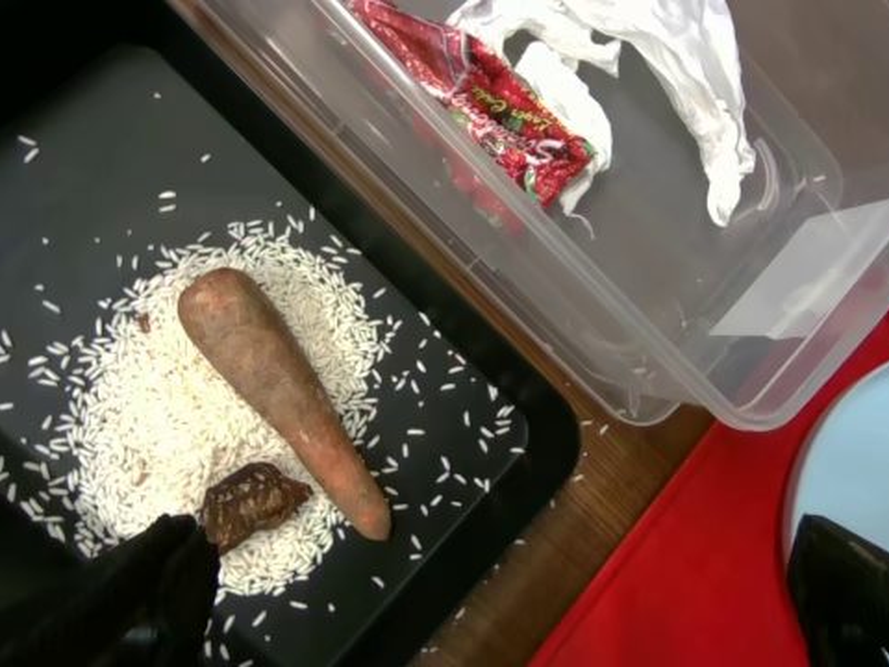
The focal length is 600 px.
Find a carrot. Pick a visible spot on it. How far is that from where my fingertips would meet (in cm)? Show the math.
Where the fingertips would meet: pixel (496, 549), depth ~ 9.5 cm
Carrot: pixel (232, 323), depth ~ 22.2 cm
Forward = object depth - fingertip depth = 22.2 - 9.5 = 12.7 cm
Right of the fingertips ~ -9.9 cm
Down from the fingertips ~ -3.8 cm
Distance = sqrt(forward**2 + right**2 + down**2) = sqrt(12.7**2 + (-9.9)**2 + (-3.8)**2) = 16.5 cm
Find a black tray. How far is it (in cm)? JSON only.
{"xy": [43, 80], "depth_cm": 24.2}
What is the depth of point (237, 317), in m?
0.22
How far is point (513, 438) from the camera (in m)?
0.28
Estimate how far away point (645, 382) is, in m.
0.29
